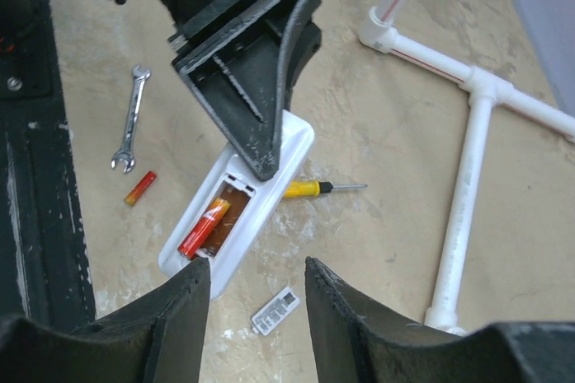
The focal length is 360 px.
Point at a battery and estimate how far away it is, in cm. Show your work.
Location: (218, 207)
Edge pixels: (184, 254), (224, 199)
Apparent span = √((224 − 184)² + (254 − 199)²) = 68 px
Physical span ≈ 4.2 cm
Depth = focal length × physical span ÷ apparent span = 360 × 4.2 ÷ 68 = 22.2 cm
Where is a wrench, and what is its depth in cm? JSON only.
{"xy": [123, 156], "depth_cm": 39.6}
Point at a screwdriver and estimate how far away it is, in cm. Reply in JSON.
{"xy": [308, 189], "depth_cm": 41.7}
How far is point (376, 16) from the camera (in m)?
0.457
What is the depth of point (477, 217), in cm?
47.5
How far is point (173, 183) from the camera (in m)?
0.403
